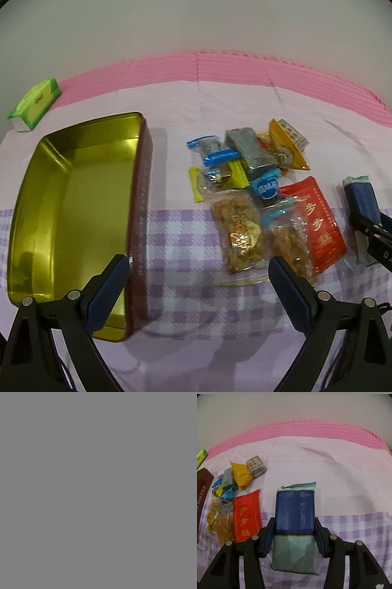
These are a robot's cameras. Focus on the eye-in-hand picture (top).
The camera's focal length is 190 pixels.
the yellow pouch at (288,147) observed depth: 18.1cm
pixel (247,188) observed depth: 18.9cm
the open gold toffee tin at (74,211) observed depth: 19.7cm
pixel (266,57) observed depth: 33.8cm
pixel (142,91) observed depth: 28.7cm
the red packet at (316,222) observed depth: 17.2cm
